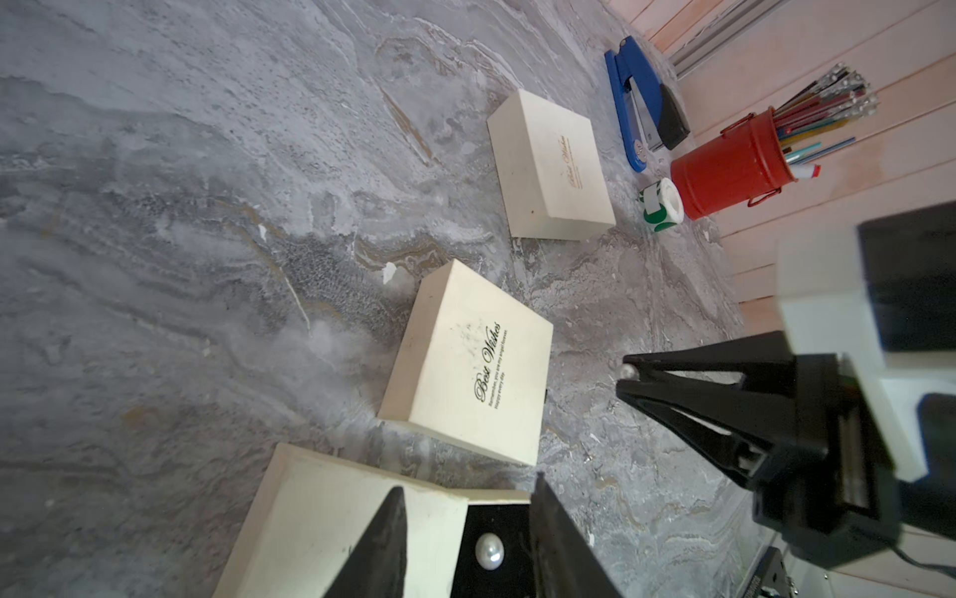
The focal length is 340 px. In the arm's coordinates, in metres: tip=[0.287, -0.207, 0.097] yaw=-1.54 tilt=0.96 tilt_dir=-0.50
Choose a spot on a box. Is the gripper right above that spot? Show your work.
Box: pixel (542, 138)
Where the gripper would land: (367, 465)
Gap right in the picture ≈ 0.094 m
Gap up in the picture ≈ 0.199 m
Picture right, in the arm's axes = (cos(yaw), sin(yaw)) = (cos(-1.54), sin(-1.54)) = (0.031, -1.000)
Picture up, in the arm's axes = (-sin(yaw), cos(yaw)) = (1.000, 0.031)
Move = gap right * picture right + gap up * picture up = 0.094 * (0.031, -1.000) + 0.199 * (1.000, 0.031) = (0.202, -0.088) m
Target = tip + move = (0.287, -0.207) + (0.202, -0.088) = (0.489, -0.295) m
Distance to move = sqrt(0.202^2 + (-0.088)^2) = 0.220 m
Lined up (within 0.02 m)? 0.220 >= 0.02, so no
